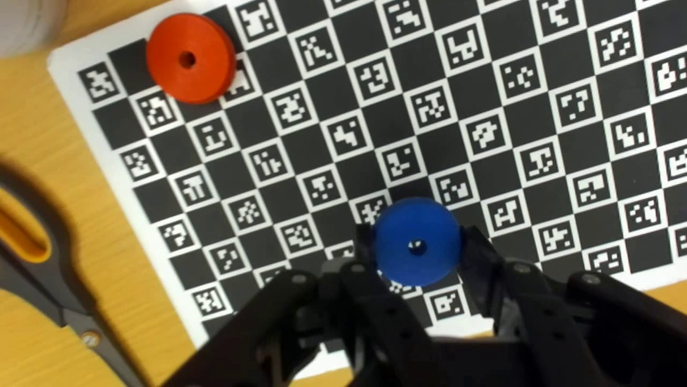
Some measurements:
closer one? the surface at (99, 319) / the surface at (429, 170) the surface at (429, 170)
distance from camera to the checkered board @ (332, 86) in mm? 177 mm
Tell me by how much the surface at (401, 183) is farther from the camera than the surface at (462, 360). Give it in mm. 100 mm
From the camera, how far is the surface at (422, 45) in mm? 170 mm
